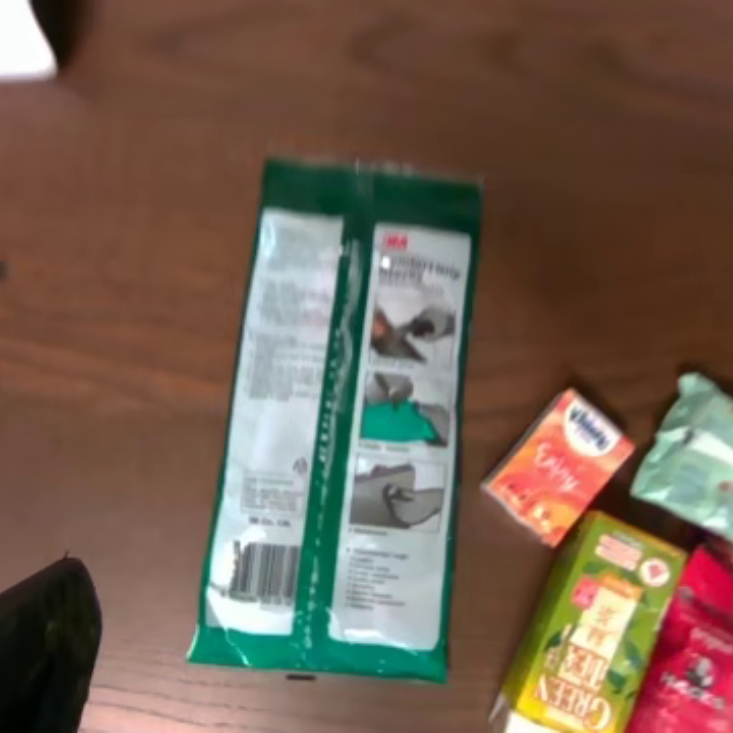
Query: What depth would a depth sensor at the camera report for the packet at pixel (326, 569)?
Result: 36.1 centimetres
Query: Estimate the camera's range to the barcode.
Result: 35.5 centimetres
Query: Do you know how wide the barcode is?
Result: 3.3 centimetres
